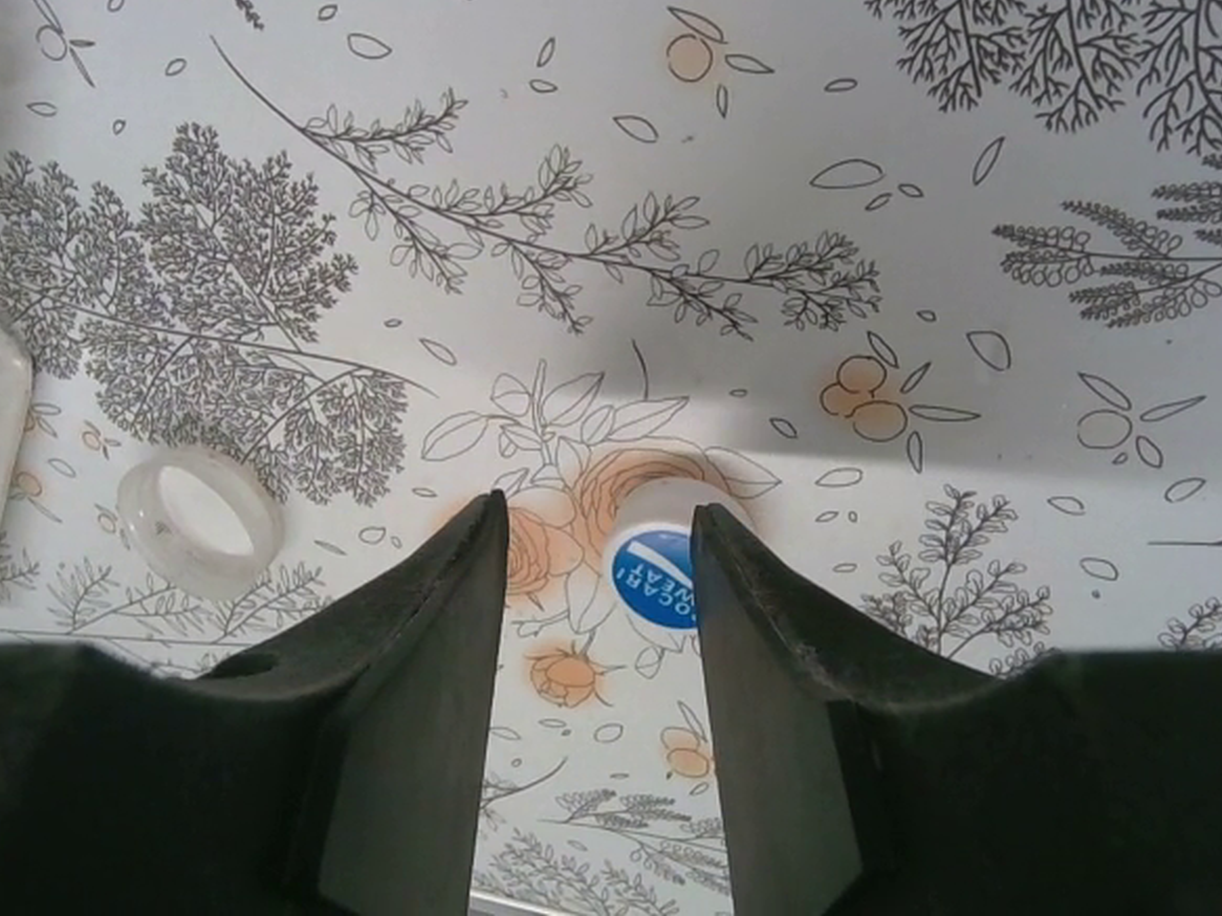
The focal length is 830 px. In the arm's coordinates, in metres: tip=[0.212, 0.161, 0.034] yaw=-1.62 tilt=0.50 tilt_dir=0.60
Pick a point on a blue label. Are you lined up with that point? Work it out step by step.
Blue label: at (652, 569)
Going straight down, the gripper lands at: (637, 450)
Offset right in the image ≈ 0.009 m
Offset up in the image ≈ -0.017 m
Image right, in the arm's axes = (cos(yaw), sin(yaw)) = (cos(-1.62), sin(-1.62)) = (-0.049, -0.999)
Image up, in the arm's axes = (-sin(yaw), cos(yaw)) = (0.999, -0.049)
Move = offset right × image right + offset up × image up = 0.009 × (-0.049, -0.999) + (-0.017) × (0.999, -0.049) = (-0.017, -0.008) m
Target = tip + move = (0.212, 0.161) + (-0.017, -0.008) = (0.195, 0.153) m
Distance to move = √((-0.017)² + (-0.008)²) = 0.019 m
Lined up (within 0.02 m)? 0.019 < 0.02, so yes
